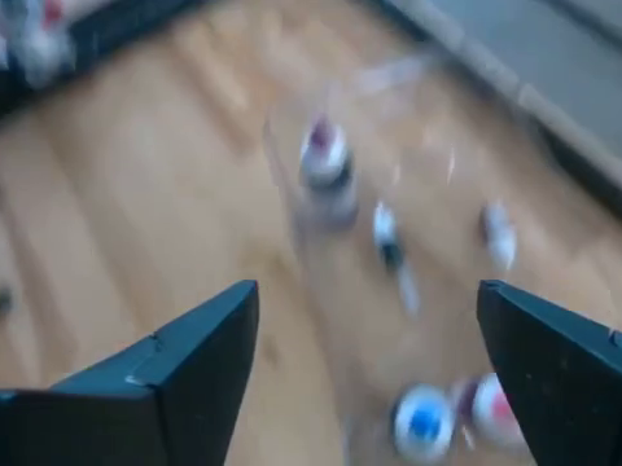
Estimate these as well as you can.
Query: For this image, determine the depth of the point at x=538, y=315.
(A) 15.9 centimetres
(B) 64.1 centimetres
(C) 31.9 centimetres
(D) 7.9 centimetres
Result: D
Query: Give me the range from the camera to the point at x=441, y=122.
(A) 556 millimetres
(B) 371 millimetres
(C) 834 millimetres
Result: B
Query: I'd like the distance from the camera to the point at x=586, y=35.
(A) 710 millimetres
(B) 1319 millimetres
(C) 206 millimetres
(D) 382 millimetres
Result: D
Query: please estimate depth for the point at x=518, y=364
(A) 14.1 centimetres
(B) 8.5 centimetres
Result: B
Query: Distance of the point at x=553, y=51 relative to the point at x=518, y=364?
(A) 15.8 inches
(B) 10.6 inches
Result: A
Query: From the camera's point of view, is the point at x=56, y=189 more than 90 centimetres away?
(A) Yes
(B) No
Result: B
